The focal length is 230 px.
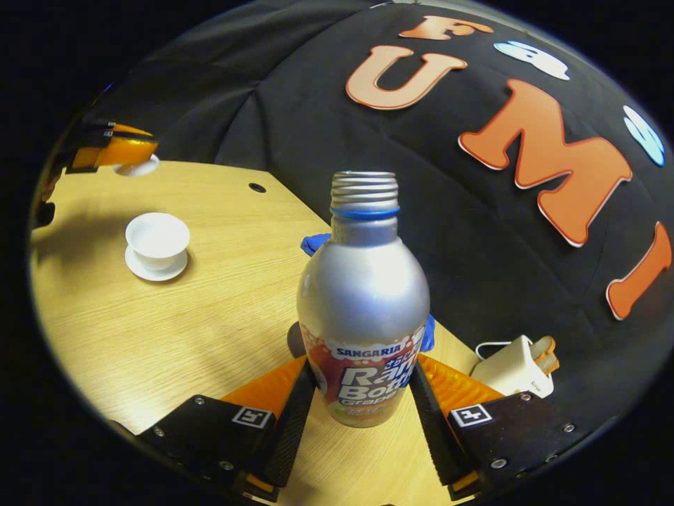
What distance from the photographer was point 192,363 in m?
0.172

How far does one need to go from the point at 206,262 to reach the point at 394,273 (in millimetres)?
298

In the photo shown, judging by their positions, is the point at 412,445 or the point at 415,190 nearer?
the point at 412,445

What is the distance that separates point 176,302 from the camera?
0.217 meters

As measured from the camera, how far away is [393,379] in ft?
0.313

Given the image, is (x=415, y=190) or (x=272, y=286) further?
(x=415, y=190)

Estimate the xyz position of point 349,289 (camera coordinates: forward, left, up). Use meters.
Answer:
(0.082, -0.005, -0.015)

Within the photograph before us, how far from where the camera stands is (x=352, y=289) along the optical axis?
0.268ft

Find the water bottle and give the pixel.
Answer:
(363,295)

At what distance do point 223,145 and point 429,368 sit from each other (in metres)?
0.854

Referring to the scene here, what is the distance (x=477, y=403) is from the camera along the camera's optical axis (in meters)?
0.065

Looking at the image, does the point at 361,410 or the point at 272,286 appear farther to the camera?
the point at 272,286

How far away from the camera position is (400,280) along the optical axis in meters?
0.084

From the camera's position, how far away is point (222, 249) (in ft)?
1.104

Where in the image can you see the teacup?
(156, 237)

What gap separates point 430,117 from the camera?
0.395m

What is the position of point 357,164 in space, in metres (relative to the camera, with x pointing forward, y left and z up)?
(0.531, -0.047, 0.247)

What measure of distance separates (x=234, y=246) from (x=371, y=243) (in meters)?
0.327

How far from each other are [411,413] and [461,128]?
579mm
